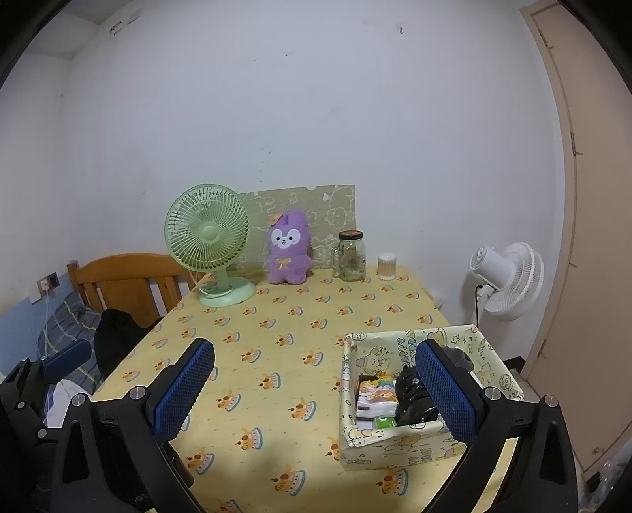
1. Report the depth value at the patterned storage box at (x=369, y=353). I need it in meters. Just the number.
0.313
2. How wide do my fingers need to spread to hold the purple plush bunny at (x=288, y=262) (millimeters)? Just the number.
118
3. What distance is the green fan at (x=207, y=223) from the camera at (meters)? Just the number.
0.508
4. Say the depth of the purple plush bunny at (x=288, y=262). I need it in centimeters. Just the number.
71.0
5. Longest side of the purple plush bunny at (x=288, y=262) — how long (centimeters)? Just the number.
22.6
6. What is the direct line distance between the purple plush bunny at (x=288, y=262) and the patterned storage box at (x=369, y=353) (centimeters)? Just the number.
44.8
